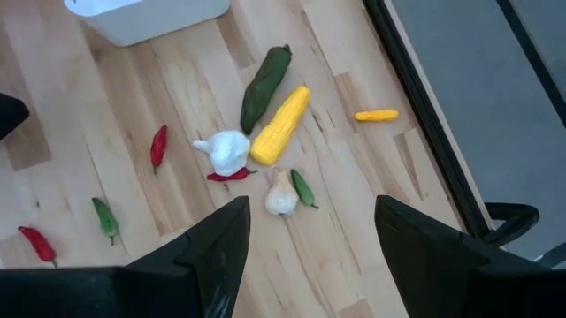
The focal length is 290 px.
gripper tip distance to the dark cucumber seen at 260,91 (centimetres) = 29.7
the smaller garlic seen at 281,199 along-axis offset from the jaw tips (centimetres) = 22.4
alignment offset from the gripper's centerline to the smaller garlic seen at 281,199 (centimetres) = left 1.8, then down 11.4
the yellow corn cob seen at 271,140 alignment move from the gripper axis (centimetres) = left 3.0, then down 4.9
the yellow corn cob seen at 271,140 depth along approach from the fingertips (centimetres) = 25.9
